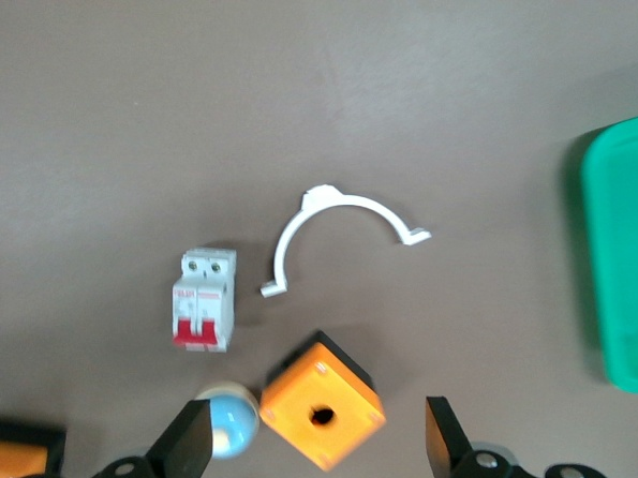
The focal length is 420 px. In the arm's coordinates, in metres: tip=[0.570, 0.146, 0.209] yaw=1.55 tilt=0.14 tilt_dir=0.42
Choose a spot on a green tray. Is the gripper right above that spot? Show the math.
Green tray: pixel (635, 163)
Spot straight below the gripper: (315, 266)
Gap right in the picture ≈ 0.294 m
Gap up in the picture ≈ 0.088 m
Picture right, in the arm's axes = (cos(yaw), sin(yaw)) = (cos(1.55), sin(1.55)) = (0.021, 1.000)
Picture up, in the arm's axes = (-sin(yaw), cos(yaw)) = (-1.000, 0.021)
Move = gap right * picture right + gap up * picture up = 0.294 * (0.021, 1.000) + 0.088 * (-1.000, 0.021) = (-0.082, 0.296) m
Goal = tip + move = (0.570, 0.146) + (-0.082, 0.296) = (0.488, 0.442) m
Length of the move = sqrt((-0.082)^2 + 0.296^2) = 0.307 m
Lined up (within 0.02 m)? 0.307 >= 0.02, so no
